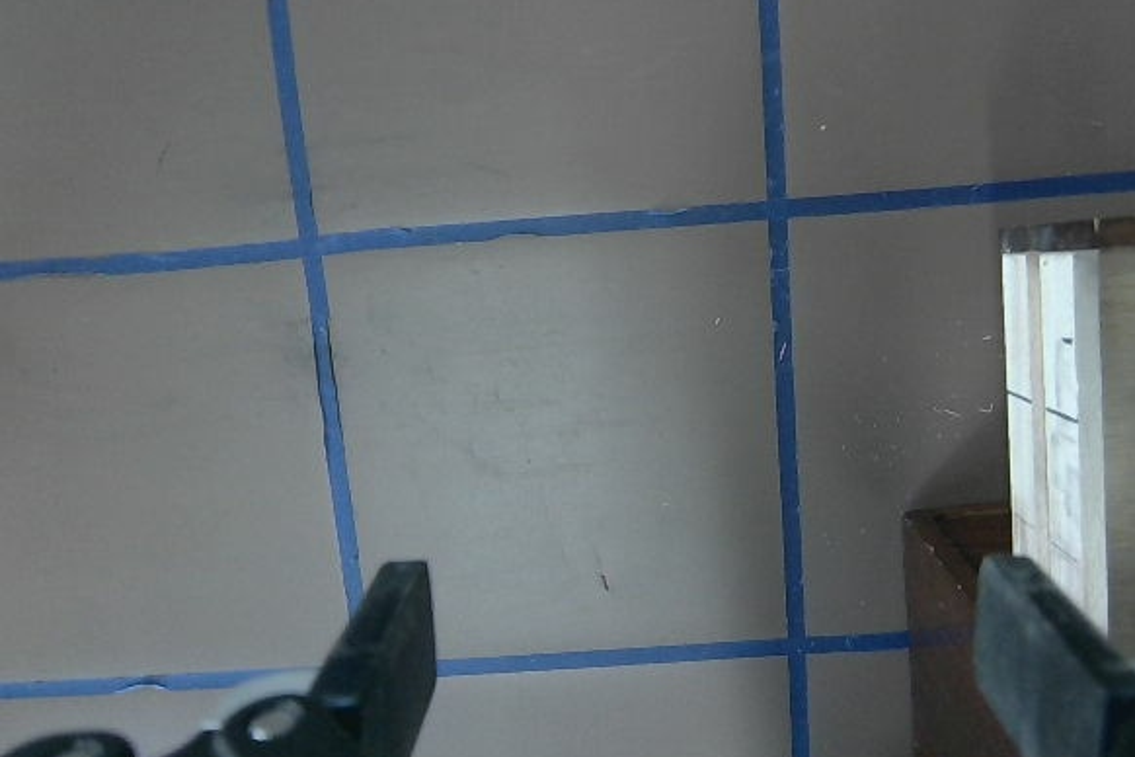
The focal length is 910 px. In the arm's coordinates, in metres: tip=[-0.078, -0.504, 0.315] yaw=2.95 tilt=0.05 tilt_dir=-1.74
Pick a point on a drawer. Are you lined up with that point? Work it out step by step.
Drawer: at (1044, 410)
Where the gripper would land: (677, 327)
Offset right in the image ≈ 0.127 m
Offset up in the image ≈ -0.012 m
Image right, in the arm's axes = (cos(yaw), sin(yaw)) = (cos(2.95), sin(2.95)) = (-0.982, 0.190)
Image up, in the arm's axes = (-sin(yaw), cos(yaw)) = (-0.190, -0.982)
Move = offset right × image right + offset up × image up = 0.127 × (-0.982, 0.190) + (-0.012) × (-0.190, -0.982) = (-0.122, 0.036) m
New position = tip + move = (-0.078, -0.504) + (-0.122, 0.036) = (-0.200, -0.468) m
Length of the move = √((-0.122)² + 0.036²) = 0.127 m
Lined up (within 0.02 m)? 0.127 ≥ 0.02, so no
